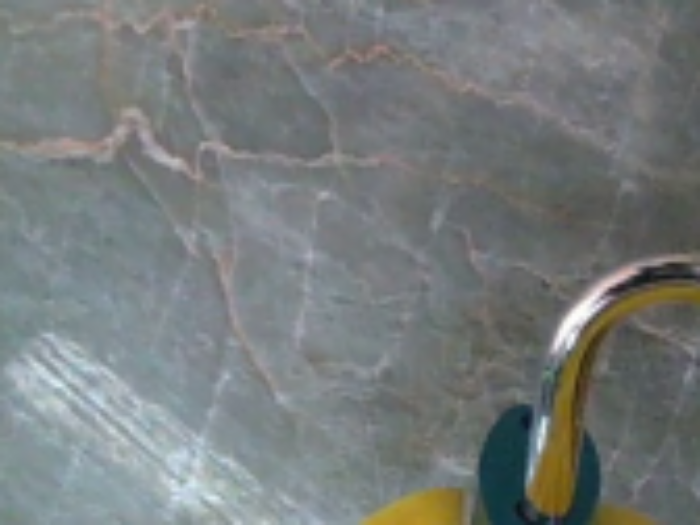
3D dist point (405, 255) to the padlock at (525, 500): 58mm
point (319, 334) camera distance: 134mm
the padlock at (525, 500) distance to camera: 76mm
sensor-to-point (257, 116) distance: 132mm
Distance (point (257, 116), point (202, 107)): 8mm
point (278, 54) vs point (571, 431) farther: Point (278, 54)
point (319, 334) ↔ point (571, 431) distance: 65mm
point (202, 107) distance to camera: 133mm
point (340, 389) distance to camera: 135mm
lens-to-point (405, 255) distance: 130mm
